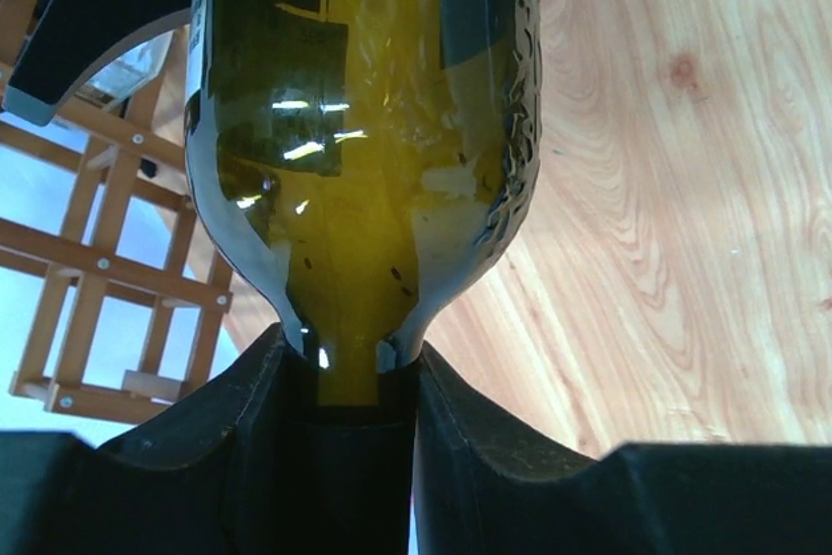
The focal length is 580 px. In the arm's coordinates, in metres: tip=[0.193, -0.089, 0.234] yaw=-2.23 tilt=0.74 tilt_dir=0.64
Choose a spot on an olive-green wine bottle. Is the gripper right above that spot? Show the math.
Olive-green wine bottle: at (362, 123)
Going straight down, the gripper lands at: (660, 97)
Gap right in the image ≈ 0.010 m (measured in the arm's xy plane; from this camera angle, the point appears left of the landing spot)
Gap up in the image ≈ 0.067 m (measured in the arm's xy plane; from this camera angle, the point appears below the landing spot)
Image right, in the arm's axes = (cos(yaw), sin(yaw)) = (cos(-2.23), sin(-2.23)) = (-0.612, -0.790)
Image up, in the arm's axes = (-sin(yaw), cos(yaw)) = (0.790, -0.612)
Move = gap right · image right + gap up · image up = 0.010 · (-0.612, -0.790) + 0.067 · (0.790, -0.612) = (0.047, -0.049) m
Goal = tip + move = (0.193, -0.089) + (0.047, -0.049) = (0.240, -0.138) m
Length of the move = √(0.047² + (-0.049)²) = 0.068 m
Lined up (within 0.02 m)? 0.068 ≥ 0.02, so no
